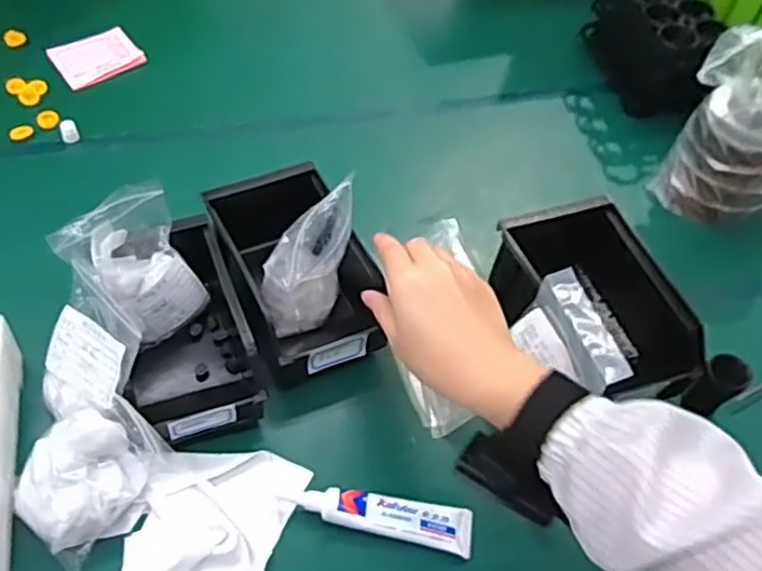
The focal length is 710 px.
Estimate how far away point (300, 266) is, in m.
0.56
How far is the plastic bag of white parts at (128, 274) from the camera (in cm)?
57.2
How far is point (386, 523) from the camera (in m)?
0.52
